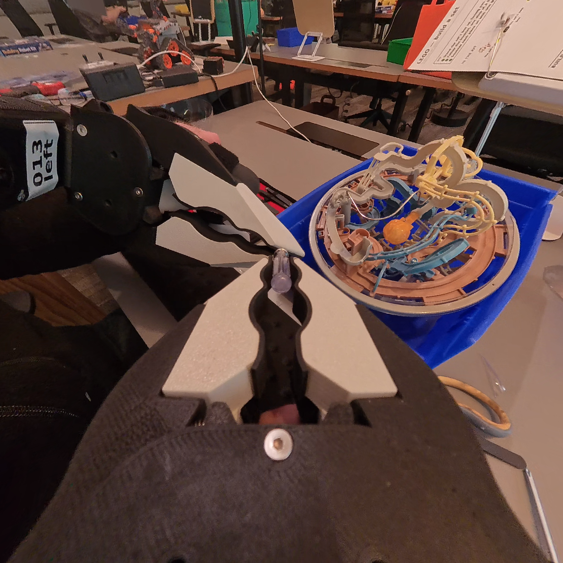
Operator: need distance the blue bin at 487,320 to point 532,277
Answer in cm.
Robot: 24.9cm
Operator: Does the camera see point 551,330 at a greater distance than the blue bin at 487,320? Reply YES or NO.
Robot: YES
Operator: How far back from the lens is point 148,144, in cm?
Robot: 14.2cm
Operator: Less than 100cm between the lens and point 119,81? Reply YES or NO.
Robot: YES
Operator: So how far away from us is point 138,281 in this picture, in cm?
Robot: 34.7cm
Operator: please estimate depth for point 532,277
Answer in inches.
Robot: 13.2in
